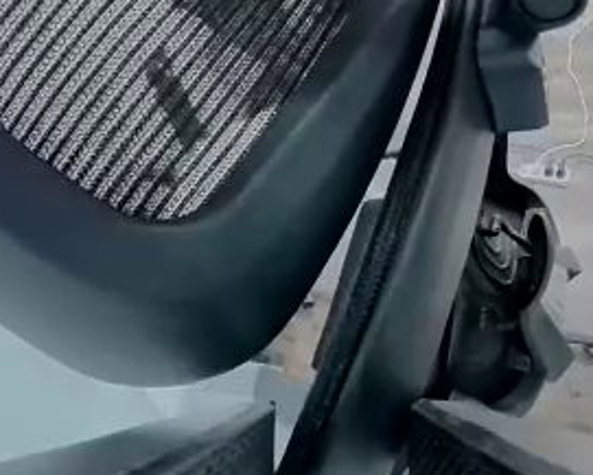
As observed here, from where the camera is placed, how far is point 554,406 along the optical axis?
31.18 inches

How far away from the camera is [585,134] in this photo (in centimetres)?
103.5

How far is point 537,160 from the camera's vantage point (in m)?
1.16

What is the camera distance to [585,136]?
1.03m

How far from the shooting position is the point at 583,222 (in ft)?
3.09

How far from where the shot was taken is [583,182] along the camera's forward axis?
0.99 meters

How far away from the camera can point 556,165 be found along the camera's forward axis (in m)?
1.09

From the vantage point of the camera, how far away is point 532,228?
33.6 centimetres

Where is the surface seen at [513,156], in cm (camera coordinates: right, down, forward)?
(94.8, -36.8, 125.1)

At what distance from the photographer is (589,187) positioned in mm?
963
